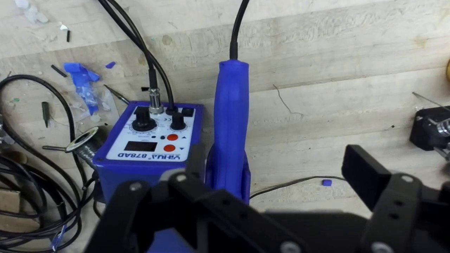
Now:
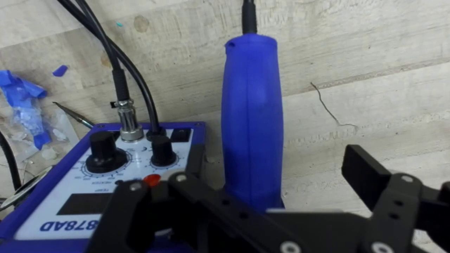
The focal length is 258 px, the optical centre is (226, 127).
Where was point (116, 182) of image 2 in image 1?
[152, 137]
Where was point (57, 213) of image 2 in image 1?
[124, 149]
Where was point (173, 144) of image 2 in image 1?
[184, 117]
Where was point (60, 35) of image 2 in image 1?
[113, 42]
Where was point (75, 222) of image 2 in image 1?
[135, 154]
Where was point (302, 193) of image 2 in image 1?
[265, 157]
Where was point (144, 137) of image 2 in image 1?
[164, 112]
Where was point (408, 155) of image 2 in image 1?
[336, 135]
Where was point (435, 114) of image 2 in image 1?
[352, 110]
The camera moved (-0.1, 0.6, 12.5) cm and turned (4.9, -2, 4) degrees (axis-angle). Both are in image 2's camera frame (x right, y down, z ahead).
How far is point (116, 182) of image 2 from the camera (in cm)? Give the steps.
In image 1: (152, 137)
Lens distortion: small
With the camera's turn undone = (152, 137) rotated by (-4.9, 2, -4) degrees = (163, 164)
Disparity in x = 163 - 116 = 47 px
Pixels from centre = 163 - 226 = -63 px
Depth = (focal length * move right - pixels from centre * move ahead) / disparity = (258 * (-0.1) - (-63) * 12.5) / 47 = (-25.8 - (-787.5)) / 47 = 761.7 / 47 = 16.2 cm
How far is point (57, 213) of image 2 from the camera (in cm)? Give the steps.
In image 1: (124, 149)
Lens distortion: small
With the camera's turn undone = (124, 149) rotated by (-4.9, 2, -4) degrees = (136, 178)
Disparity in x = 136 - 57 = 79 px
Pixels from centre = 136 - 226 = -90 px
Depth = (focal length * move right - pixels from centre * move ahead) / disparity = (258 * (-0.1) - (-90) * 12.5) / 79 = (-25.8 - (-1125)) / 79 = 1099.2 / 79 = 13.9 cm
